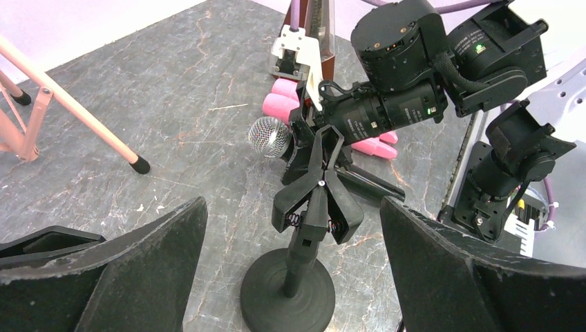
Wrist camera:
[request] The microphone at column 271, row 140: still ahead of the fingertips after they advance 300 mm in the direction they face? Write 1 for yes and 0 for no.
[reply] 0
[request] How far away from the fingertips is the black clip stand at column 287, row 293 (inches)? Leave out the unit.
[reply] 8.4
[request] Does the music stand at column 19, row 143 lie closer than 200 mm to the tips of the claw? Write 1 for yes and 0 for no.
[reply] 0
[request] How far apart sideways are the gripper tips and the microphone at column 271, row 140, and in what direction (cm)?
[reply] left: 2.7
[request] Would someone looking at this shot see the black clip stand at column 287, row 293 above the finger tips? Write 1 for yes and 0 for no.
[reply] 0
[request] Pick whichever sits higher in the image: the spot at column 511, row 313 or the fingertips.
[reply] the fingertips
